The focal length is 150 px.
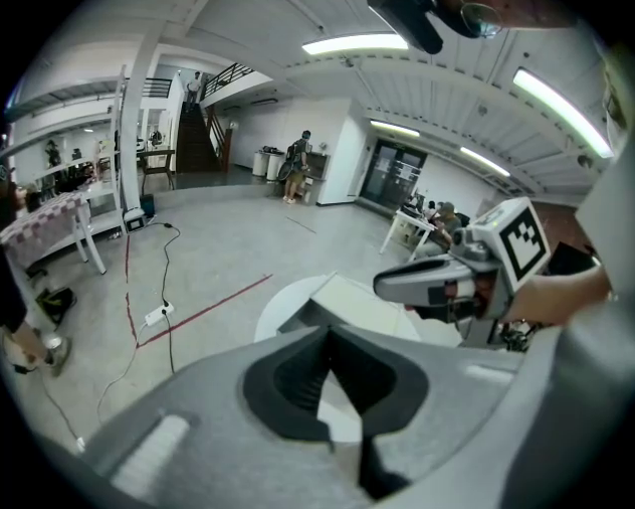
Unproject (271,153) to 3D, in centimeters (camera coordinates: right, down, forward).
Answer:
(-124.6, -270.5, 353.8)

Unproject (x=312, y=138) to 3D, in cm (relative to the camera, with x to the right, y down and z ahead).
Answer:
(-13.5, -292.2, 325.2)

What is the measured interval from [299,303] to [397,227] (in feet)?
14.04

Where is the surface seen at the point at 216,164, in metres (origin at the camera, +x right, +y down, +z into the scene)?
(-3.084, -2.708, 3.725)

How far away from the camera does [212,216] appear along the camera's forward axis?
6.735 feet

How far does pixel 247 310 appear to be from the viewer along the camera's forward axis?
1077mm

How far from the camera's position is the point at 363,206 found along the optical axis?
5235 mm

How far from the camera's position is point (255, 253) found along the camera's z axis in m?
1.65

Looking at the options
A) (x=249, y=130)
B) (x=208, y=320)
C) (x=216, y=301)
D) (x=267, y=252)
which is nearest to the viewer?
(x=208, y=320)

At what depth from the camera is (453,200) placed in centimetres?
366.1

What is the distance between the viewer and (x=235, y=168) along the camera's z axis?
4356 mm

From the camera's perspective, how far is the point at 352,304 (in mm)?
413

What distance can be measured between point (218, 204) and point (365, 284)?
2.79 meters

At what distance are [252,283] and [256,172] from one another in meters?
3.98

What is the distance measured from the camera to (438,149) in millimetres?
3150

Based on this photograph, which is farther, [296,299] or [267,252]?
[267,252]

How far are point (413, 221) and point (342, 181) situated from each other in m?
2.74

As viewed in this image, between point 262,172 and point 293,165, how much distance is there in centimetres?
158.9

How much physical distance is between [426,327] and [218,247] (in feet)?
7.99

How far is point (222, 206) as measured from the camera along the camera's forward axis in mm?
2423

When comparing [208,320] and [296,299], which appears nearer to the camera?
[296,299]

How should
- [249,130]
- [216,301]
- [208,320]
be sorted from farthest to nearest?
[249,130] → [216,301] → [208,320]
